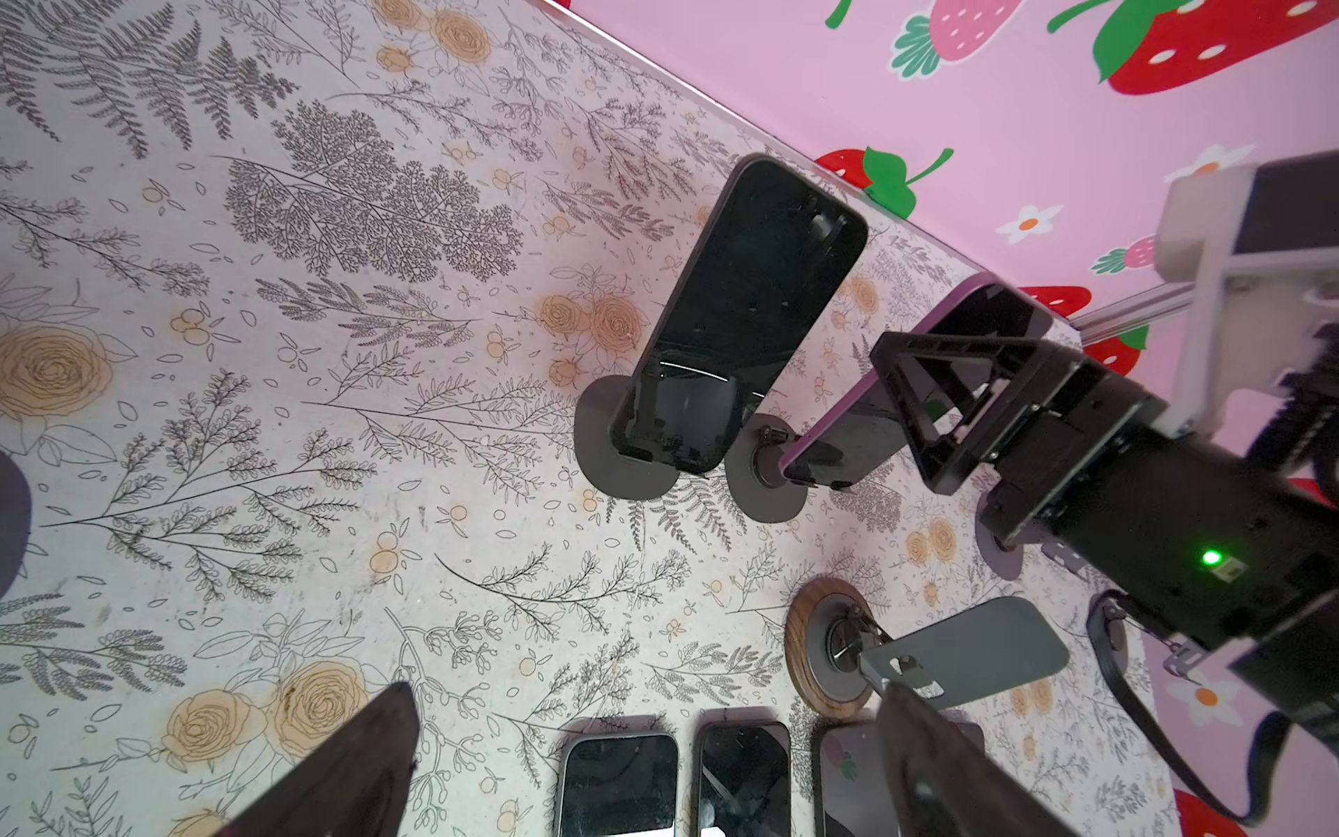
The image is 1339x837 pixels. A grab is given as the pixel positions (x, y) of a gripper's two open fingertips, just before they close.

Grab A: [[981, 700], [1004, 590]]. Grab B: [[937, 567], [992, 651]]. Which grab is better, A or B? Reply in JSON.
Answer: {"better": "A", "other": "slips"}

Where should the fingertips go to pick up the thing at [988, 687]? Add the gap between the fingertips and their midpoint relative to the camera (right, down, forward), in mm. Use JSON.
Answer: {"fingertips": [[978, 705], [1000, 587]], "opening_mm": 72, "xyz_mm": [201, 113, 277]}

